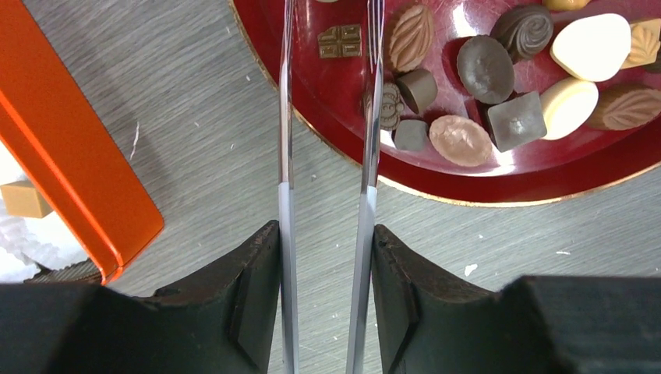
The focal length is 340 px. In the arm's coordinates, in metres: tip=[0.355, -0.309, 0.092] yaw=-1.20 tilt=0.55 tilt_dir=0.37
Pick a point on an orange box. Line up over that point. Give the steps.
Orange box: at (56, 138)
Spot straight below the gripper: (326, 181)
Offset right in the image ≈ -0.138 m
Offset up in the image ≈ 0.035 m
Image right, in the arm's axes = (cos(yaw), sin(yaw)) = (cos(-1.20), sin(-1.20)) = (0.362, -0.932)
Image up, in the arm's axes = (-sin(yaw), cos(yaw)) = (0.932, 0.362)
Move = offset right × image right + offset up × image up = -0.138 × (0.362, -0.932) + 0.035 × (0.932, 0.362) = (-0.017, 0.141) m
Target = tip + move = (0.355, -0.309) + (-0.017, 0.141) = (0.338, -0.168) m
Length of the move = √((-0.017)² + 0.141²) = 0.142 m
Lined up before moving (within 0.02 m)? 0.142 ≥ 0.02, so no
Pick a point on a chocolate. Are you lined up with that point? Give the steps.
Chocolate: at (485, 68)
Spot straight below the gripper: (326, 181)
Offset right in the image ≈ 0.082 m
Offset up in the image ≈ 0.069 m
Image right, in the arm's axes = (cos(yaw), sin(yaw)) = (cos(-1.20), sin(-1.20)) = (0.362, -0.932)
Image up, in the arm's axes = (-sin(yaw), cos(yaw)) = (0.932, 0.362)
Move = offset right × image right + offset up × image up = 0.082 × (0.362, -0.932) + 0.069 × (0.932, 0.362) = (0.094, -0.051) m
Target = tip + move = (0.355, -0.309) + (0.094, -0.051) = (0.449, -0.360) m
Length of the move = √(0.094² + (-0.051)²) = 0.107 m
Lined up (within 0.02 m)? 0.107 ≥ 0.02, so no
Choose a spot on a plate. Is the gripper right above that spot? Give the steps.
Plate: at (547, 171)
Spot straight below the gripper: (326, 181)
Offset right in the image ≈ 0.136 m
Offset up in the image ≈ 0.009 m
Image right, in the arm's axes = (cos(yaw), sin(yaw)) = (cos(-1.20), sin(-1.20)) = (0.362, -0.932)
Image up, in the arm's axes = (-sin(yaw), cos(yaw)) = (0.932, 0.362)
Move = offset right × image right + offset up × image up = 0.136 × (0.362, -0.932) + 0.009 × (0.932, 0.362) = (0.058, -0.123) m
Target = tip + move = (0.355, -0.309) + (0.058, -0.123) = (0.413, -0.432) m
Length of the move = √(0.058² + (-0.123)²) = 0.136 m
Lined up (within 0.02 m)? 0.136 ≥ 0.02, so no
